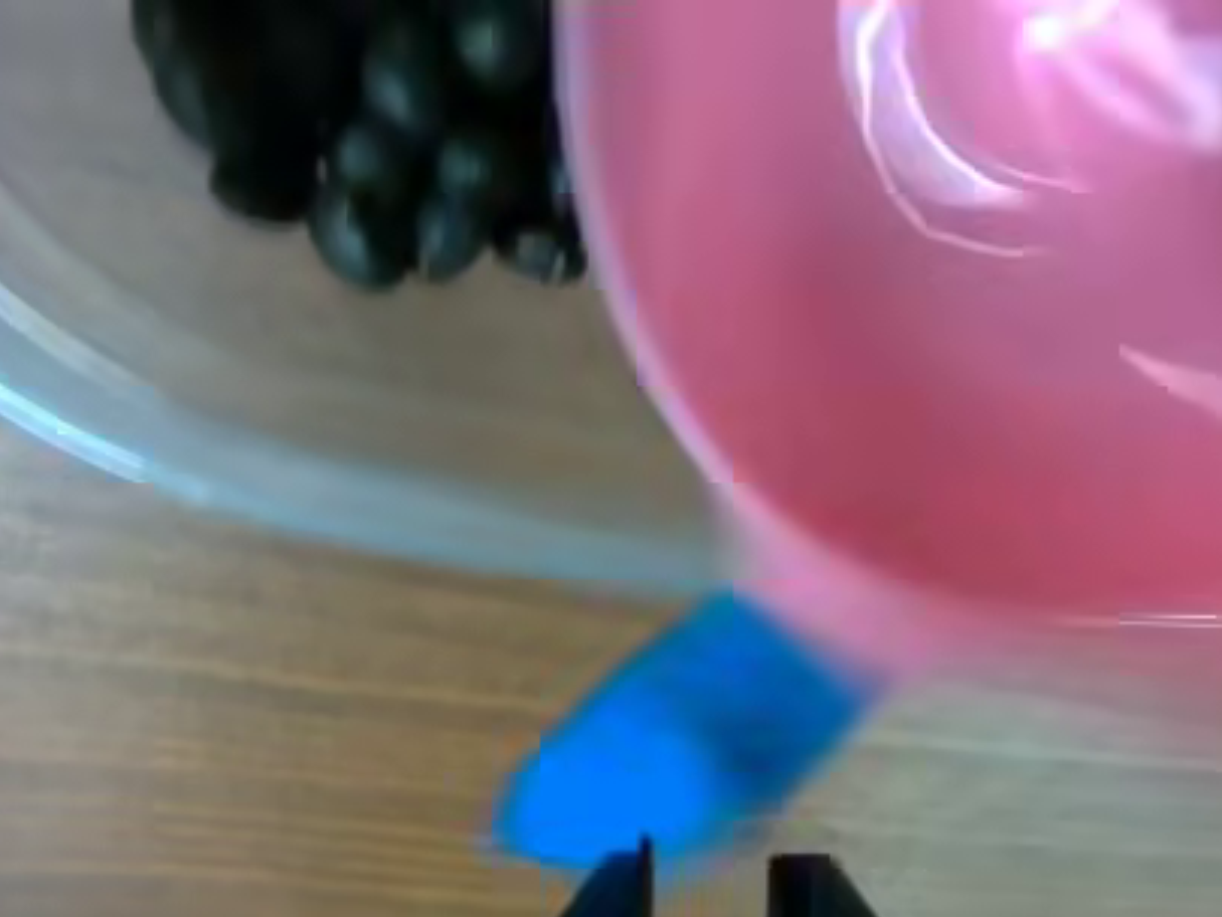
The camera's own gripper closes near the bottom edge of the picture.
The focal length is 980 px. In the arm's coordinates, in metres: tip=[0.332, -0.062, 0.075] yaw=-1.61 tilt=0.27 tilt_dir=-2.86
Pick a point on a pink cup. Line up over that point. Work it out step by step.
Pink cup: pixel (1157, 303)
Where the gripper would land: (682, 430)
Error right in the picture ≈ 0.074 m
Error up in the picture ≈ 0.021 m
Picture right, in the arm's axes = (cos(yaw), sin(yaw)) = (cos(-1.61), sin(-1.61)) = (-0.039, -0.999)
Picture up, in the arm's axes = (-sin(yaw), cos(yaw)) = (0.999, -0.039)
Move = error right * picture right + error up * picture up = 0.074 * (-0.039, -0.999) + 0.021 * (0.999, -0.039) = (0.018, -0.075) m
New position = tip + move = (0.332, -0.062) + (0.018, -0.075) = (0.350, -0.137) m
Distance to move = sqrt(0.018^2 + (-0.075)^2) = 0.077 m
Lined up already (within 0.02 m)? 0.077 >= 0.02, so no
